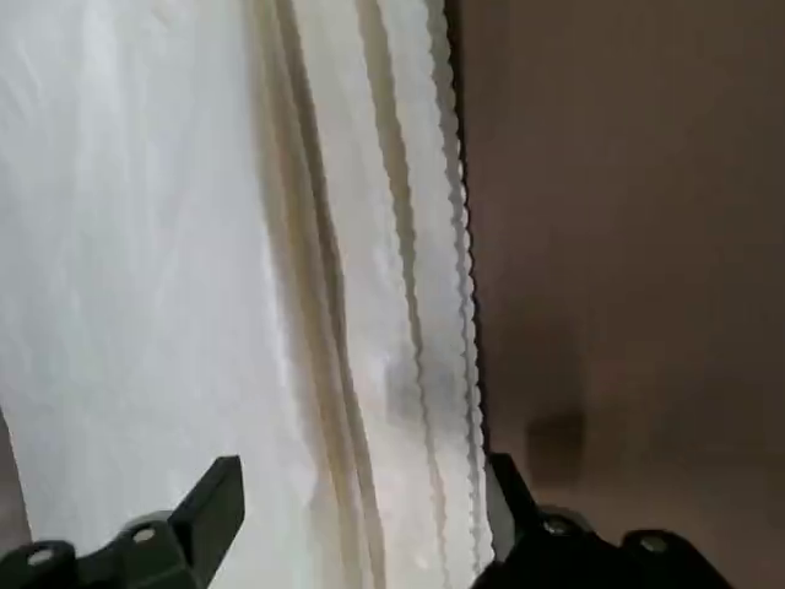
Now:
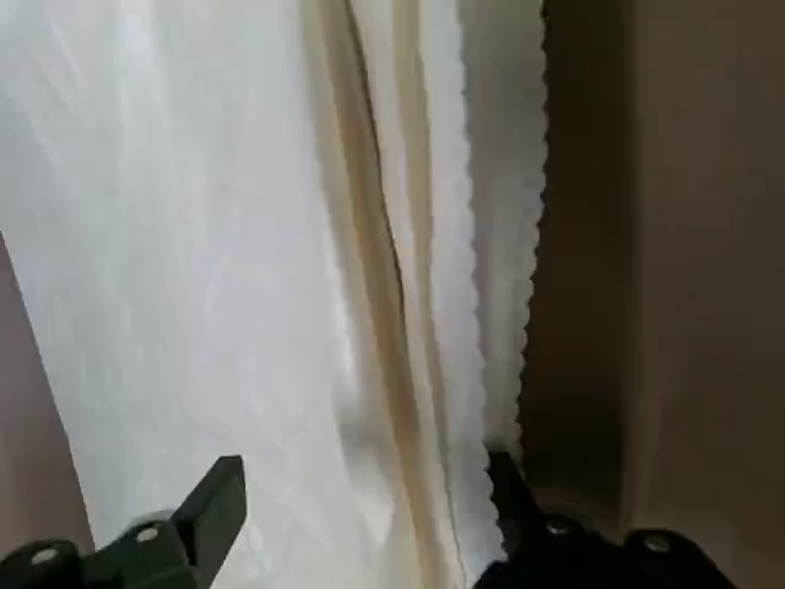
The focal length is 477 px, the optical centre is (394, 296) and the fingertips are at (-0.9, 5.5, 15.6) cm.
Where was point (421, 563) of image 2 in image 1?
[340, 525]
